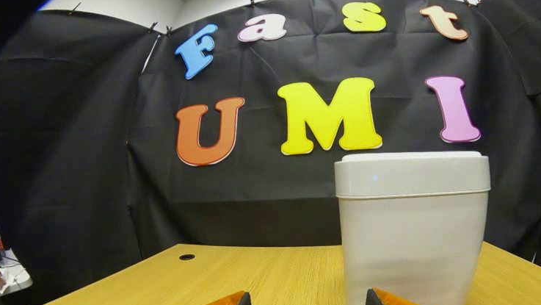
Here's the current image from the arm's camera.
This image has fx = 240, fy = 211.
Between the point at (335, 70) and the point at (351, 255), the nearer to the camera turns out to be the point at (351, 255).
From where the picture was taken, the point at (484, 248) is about 0.412 meters away.
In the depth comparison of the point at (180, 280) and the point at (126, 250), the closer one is the point at (180, 280).
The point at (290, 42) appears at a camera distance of 0.877 meters.
